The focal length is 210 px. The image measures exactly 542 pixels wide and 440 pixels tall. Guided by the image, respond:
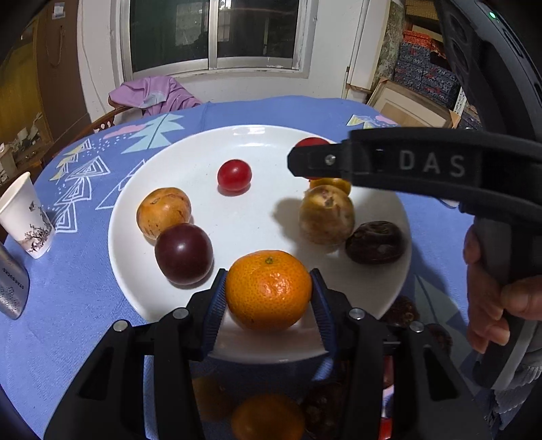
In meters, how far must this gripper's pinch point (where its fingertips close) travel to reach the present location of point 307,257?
0.042

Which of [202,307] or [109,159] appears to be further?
[109,159]

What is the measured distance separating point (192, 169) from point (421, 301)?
0.875 feet

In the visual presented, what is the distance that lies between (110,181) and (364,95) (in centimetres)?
160.6

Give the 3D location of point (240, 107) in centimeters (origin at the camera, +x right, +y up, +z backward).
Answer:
(-5.7, 23.8, -37.9)

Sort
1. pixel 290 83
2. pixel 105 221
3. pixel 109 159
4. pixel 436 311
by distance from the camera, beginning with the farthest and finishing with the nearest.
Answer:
pixel 290 83, pixel 109 159, pixel 105 221, pixel 436 311

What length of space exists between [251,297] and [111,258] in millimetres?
99

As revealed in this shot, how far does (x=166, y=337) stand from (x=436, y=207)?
33.5 cm

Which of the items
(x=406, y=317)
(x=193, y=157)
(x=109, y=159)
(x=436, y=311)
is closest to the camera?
(x=406, y=317)

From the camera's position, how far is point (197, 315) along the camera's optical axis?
78 mm

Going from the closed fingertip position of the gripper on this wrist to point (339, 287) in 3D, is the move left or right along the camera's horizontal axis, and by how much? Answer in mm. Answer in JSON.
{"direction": "right", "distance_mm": 52}

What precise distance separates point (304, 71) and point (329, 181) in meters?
1.317

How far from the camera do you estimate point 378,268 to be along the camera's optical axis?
5.39 inches

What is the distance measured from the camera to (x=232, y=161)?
0.188 m

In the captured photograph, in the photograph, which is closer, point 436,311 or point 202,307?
point 202,307

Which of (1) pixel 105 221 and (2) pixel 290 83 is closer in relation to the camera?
(1) pixel 105 221

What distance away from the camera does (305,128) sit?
332 mm

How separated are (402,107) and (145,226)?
4.655 feet

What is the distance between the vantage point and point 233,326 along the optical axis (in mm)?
113

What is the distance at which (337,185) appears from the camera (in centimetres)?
16.8

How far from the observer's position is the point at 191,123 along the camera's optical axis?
1.033ft

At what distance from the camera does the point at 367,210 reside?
0.188 meters

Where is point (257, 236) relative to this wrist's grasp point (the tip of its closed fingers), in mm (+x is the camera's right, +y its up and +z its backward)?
(-8, 24, -39)

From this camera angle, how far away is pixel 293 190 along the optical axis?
0.210 meters

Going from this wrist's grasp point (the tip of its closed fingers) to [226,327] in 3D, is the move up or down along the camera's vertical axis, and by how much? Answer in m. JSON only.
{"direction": "down", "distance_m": 0.028}

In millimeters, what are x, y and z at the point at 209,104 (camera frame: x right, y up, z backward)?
(-123, 249, -376)

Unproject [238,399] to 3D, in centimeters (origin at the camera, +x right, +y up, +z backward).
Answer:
(-1.8, -10.7, -9.1)
